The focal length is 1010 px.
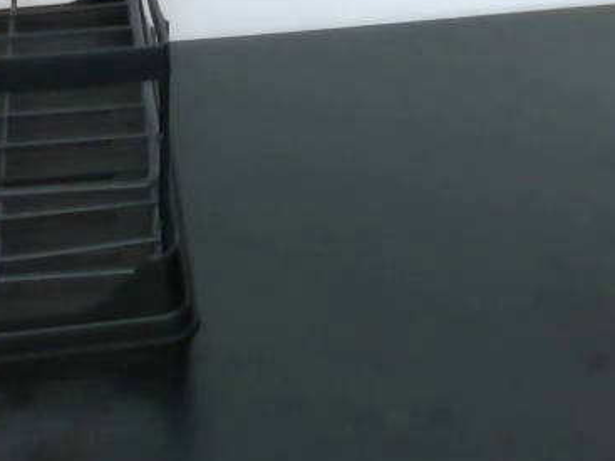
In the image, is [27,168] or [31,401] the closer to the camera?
[31,401]

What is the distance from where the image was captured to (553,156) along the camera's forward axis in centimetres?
50.7

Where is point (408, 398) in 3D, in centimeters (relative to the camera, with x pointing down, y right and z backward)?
(6.2, 3.7, -37.4)

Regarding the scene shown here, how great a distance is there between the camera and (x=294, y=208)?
1.519ft

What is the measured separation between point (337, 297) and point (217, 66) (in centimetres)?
19.8

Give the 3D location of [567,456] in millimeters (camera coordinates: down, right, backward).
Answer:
(78, 90, -355)

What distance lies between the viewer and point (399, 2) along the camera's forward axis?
2.170ft

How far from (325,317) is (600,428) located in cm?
11.0

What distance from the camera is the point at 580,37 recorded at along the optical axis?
1.995 feet

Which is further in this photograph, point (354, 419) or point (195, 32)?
point (195, 32)

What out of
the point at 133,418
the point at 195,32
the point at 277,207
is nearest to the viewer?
the point at 133,418

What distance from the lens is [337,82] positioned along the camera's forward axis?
554 mm

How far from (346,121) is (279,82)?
0.167ft

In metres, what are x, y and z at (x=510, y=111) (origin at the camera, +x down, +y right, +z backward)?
(-0.061, 0.104, -0.539)

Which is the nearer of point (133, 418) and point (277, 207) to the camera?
point (133, 418)

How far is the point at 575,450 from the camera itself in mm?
358

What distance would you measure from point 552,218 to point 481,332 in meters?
0.087

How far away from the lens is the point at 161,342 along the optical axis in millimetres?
387

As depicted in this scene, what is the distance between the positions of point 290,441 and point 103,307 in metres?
0.097

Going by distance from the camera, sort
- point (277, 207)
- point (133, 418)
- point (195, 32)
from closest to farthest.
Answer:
1. point (133, 418)
2. point (277, 207)
3. point (195, 32)

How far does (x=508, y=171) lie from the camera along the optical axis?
494 millimetres

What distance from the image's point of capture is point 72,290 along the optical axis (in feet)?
1.349
